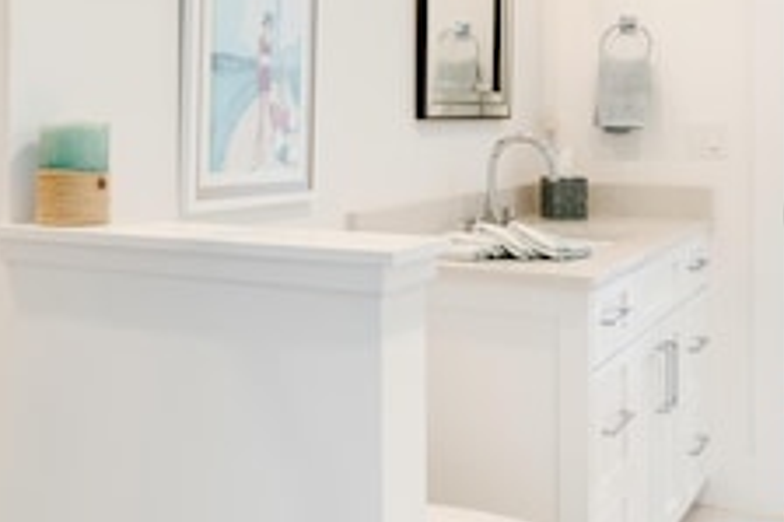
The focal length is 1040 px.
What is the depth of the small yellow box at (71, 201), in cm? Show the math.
Edge pixels: (34, 197), (109, 197)
Actual size ≈ 10.4 cm
Size in pixels = 109 - 34 = 75 px
Distance from the camera = focal length × actual size / size in pixels = 1040 × 10.4 / 75 = 144.2 cm
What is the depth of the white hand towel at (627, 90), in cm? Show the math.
Edge pixels: (624, 60), (624, 133)
Actual size ≈ 23.1 cm
Size in pixels = 133 - 60 = 73 px
Distance from the camera = focal length × actual size / size in pixels = 1040 × 23.1 / 73 = 329.1 cm
